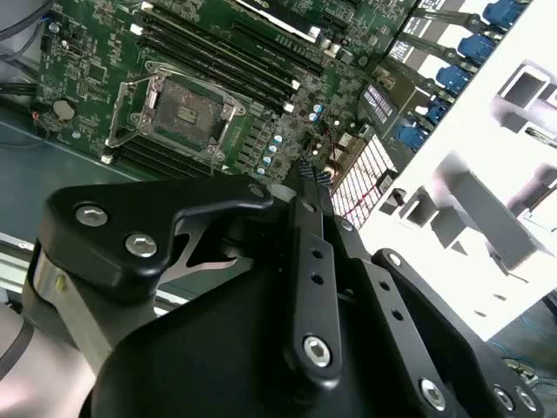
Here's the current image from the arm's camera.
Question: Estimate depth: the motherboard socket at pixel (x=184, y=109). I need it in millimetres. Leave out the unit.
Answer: 339

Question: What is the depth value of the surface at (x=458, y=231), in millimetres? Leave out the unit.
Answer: 384

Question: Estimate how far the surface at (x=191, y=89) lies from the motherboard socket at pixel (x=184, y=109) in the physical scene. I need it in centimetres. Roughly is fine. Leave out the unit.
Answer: 2

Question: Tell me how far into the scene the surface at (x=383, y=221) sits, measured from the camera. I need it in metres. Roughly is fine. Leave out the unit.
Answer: 0.23

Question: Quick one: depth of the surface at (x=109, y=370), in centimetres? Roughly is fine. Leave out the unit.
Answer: 5

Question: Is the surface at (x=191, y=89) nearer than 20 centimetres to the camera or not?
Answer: No.

